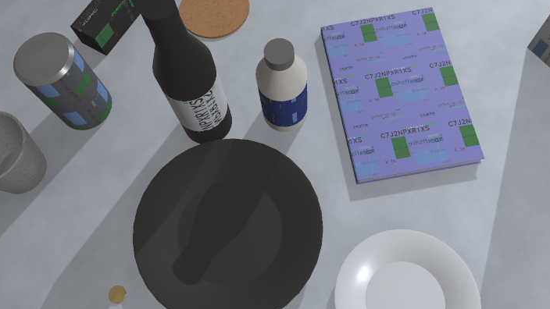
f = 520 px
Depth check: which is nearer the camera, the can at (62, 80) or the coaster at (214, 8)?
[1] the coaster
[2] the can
[2]
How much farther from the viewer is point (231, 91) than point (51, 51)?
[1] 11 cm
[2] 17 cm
[1]
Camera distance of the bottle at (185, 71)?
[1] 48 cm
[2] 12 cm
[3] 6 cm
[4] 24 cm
[1]
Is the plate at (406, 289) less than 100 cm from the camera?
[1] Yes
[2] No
[1]
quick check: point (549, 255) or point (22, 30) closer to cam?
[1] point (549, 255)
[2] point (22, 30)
[1]
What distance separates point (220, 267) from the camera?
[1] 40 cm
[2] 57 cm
[2]
